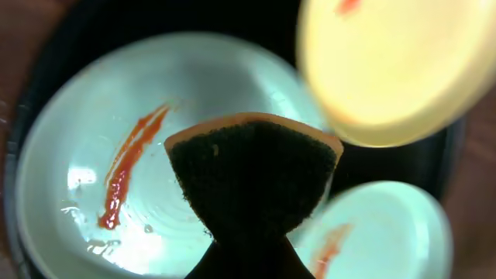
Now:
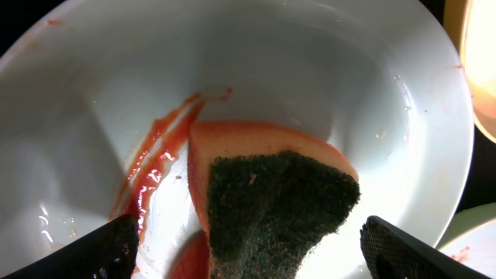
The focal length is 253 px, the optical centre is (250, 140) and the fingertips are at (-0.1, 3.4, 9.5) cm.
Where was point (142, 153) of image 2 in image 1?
[130, 138]
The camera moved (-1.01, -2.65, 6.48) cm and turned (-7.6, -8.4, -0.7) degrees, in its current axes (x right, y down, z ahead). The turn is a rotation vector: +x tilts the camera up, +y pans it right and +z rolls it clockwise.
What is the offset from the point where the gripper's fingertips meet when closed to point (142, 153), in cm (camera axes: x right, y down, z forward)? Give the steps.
Match in image 1: (130, 138)
Lens distortion: small
With the camera's turn undone = (130, 138) rotated by (7.6, 8.4, 0.7) degrees = (172, 104)
Parallax in y = 104 − 153 = -49 px
Pixels from centre = 104 − 140 = -36 px
Depth = (focal length × move down − pixels from centre × move ahead) ÷ parallax = (253 × (-2.65) − (-36) × 6.48) ÷ (-49) = (-670.45 − (-233.28)) ÷ (-49) = -437.17 ÷ (-49) = 8.9 cm
Right of the camera = (x − centre x) × depth ÷ focal length = (142 − 250) × 8.9 ÷ 253 = -3.8 cm
Down from the camera = (y − centre y) × depth ÷ focal length = (153 − 140) × 8.9 ÷ 253 = 0.5 cm
Offset = (right, down, depth) − fingertips = (-3.8, 0.5, 8.9) − (-0.1, 3.4, 9.5) = (-3.7, -2.9, -0.6) cm
Is that point where the fingertips would close? no
